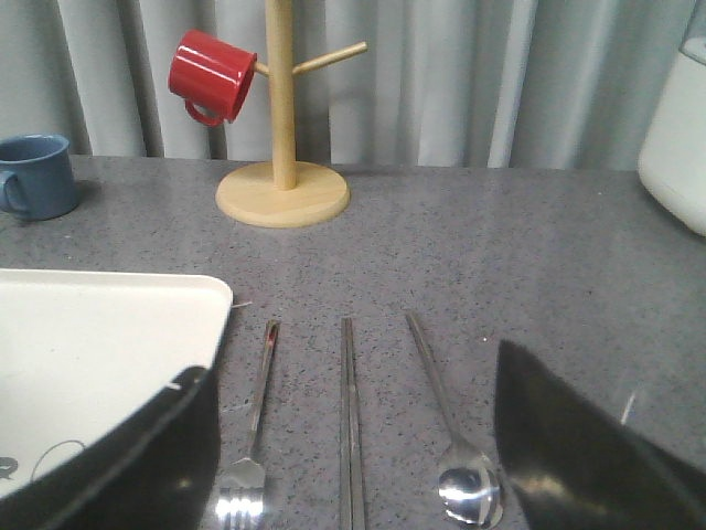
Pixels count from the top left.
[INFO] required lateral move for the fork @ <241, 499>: Left
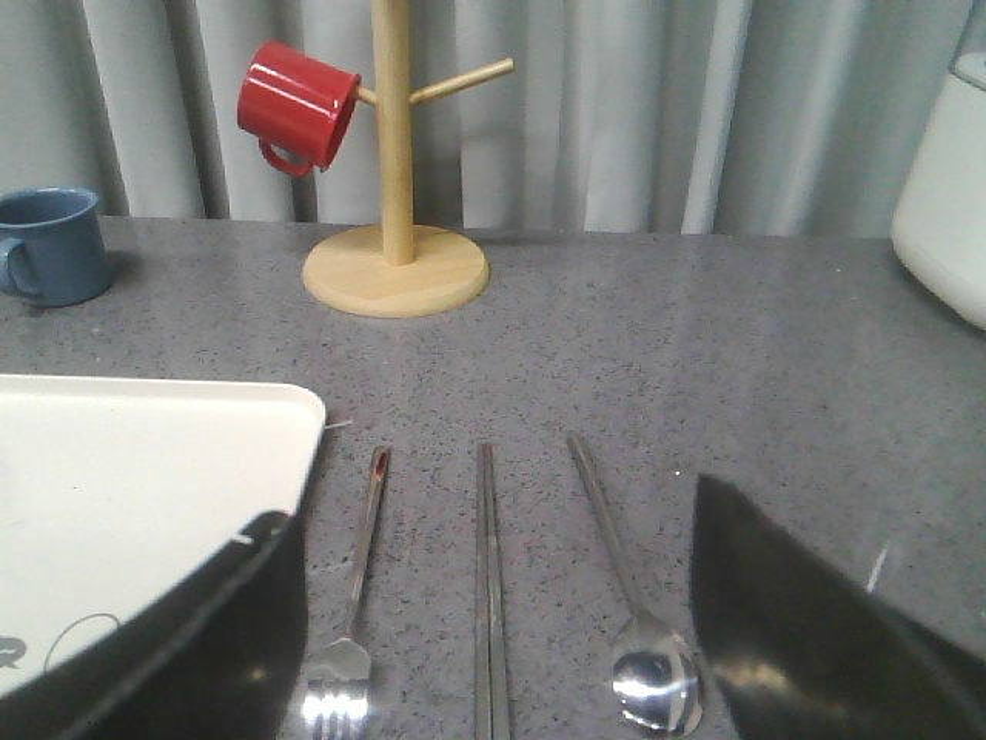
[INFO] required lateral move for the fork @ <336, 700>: Left
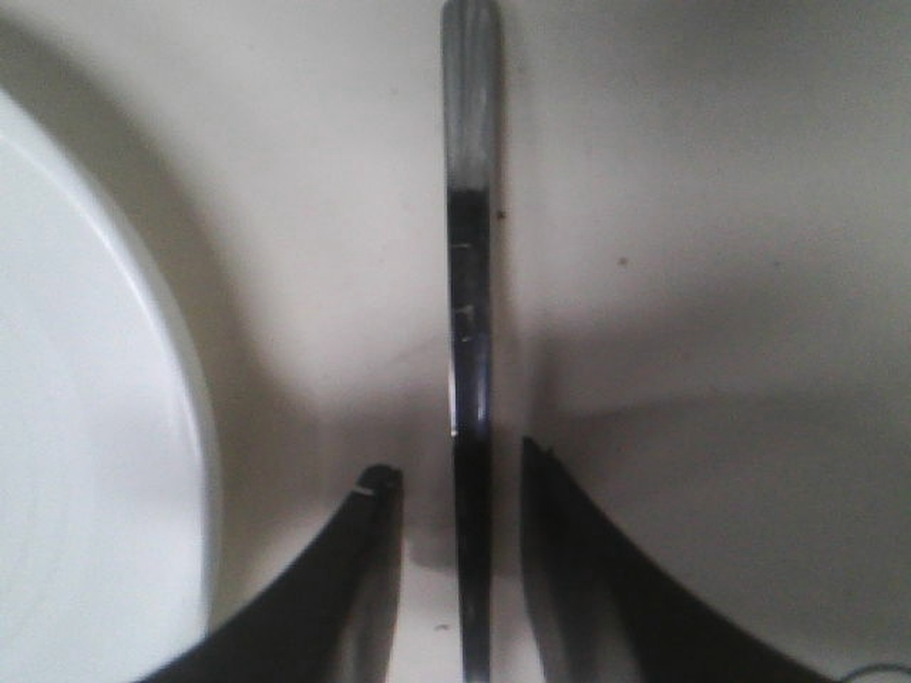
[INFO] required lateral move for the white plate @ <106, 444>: Left
